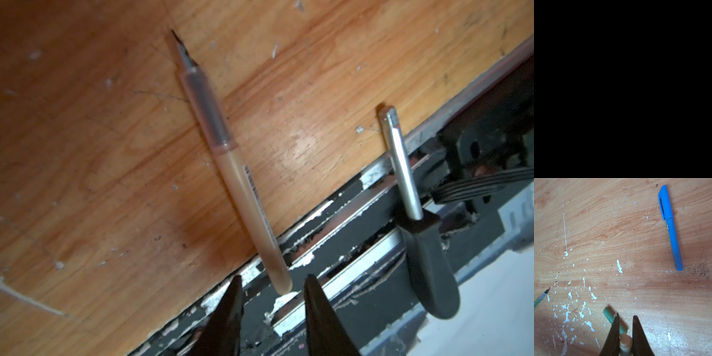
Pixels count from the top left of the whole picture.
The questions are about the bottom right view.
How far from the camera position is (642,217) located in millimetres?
189

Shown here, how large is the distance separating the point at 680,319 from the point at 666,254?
0.097 metres

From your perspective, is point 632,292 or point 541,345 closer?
point 632,292

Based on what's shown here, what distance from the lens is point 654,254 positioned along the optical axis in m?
0.176

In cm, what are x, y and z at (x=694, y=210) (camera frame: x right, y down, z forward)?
(11.3, -8.3, 15.1)

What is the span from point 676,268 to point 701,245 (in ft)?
0.160

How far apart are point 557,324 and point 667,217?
13.98 inches

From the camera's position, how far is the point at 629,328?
0.188 m

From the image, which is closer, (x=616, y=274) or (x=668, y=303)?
(x=668, y=303)

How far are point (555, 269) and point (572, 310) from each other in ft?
0.431

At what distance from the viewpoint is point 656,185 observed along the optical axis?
7.12 inches

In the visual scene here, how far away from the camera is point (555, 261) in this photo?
1.010 feet

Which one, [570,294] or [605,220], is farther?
[570,294]

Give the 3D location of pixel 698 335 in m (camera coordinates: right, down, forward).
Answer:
(0.107, 0.091, 0.141)

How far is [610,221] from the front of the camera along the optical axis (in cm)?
22.4

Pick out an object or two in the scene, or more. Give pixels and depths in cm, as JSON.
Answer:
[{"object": "tan cap", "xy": [626, 343], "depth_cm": 7.1}, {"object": "white paint flecks", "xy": [566, 317], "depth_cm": 26.8}, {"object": "blue cap", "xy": [664, 201], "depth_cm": 16.2}]

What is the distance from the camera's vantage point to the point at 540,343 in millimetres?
311

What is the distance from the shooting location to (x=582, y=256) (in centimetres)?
25.7
